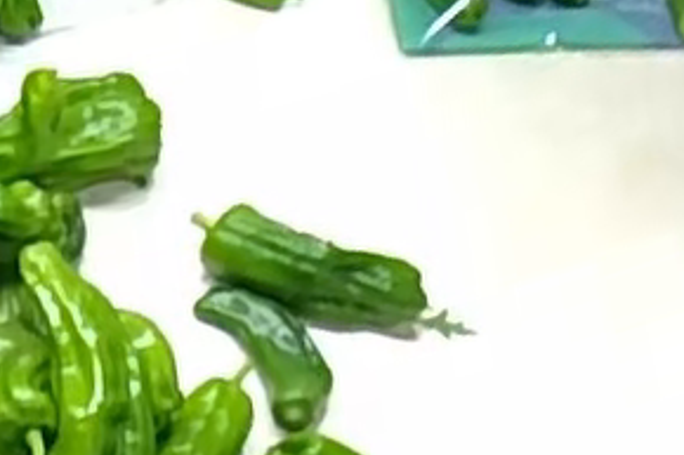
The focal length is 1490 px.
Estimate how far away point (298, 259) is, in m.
0.84
